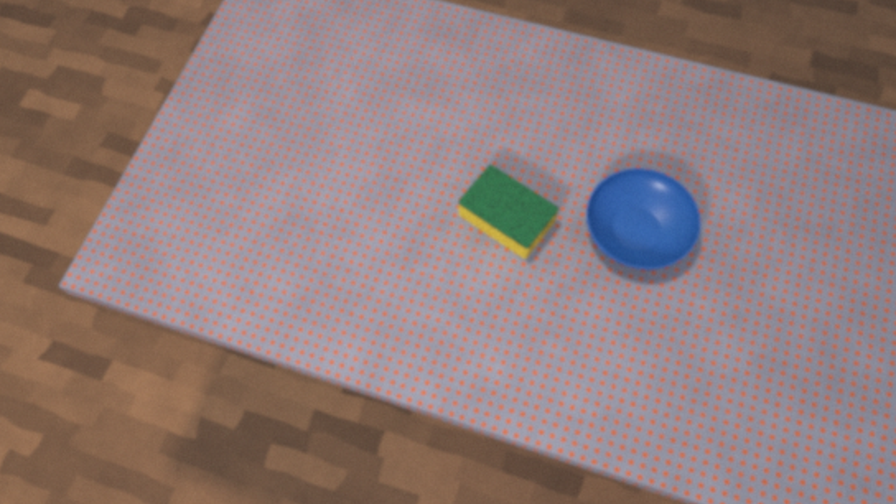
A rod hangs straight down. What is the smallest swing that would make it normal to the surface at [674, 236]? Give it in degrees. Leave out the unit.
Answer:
30
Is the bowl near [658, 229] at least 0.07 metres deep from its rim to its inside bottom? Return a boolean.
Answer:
False
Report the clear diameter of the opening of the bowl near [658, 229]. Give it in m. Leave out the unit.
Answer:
0.13
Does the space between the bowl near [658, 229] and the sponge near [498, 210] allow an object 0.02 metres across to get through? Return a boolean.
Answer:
True
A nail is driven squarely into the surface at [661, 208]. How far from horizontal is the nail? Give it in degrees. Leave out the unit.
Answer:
63
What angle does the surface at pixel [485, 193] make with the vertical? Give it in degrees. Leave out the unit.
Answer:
90
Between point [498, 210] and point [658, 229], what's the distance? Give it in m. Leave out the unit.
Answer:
0.20
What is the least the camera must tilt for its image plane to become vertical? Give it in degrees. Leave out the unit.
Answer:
65
